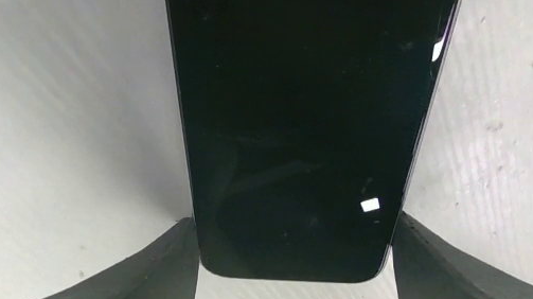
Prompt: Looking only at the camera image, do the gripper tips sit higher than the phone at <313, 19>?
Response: no

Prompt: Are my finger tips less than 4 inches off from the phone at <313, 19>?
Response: yes

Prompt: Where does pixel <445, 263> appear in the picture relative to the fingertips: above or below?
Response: below

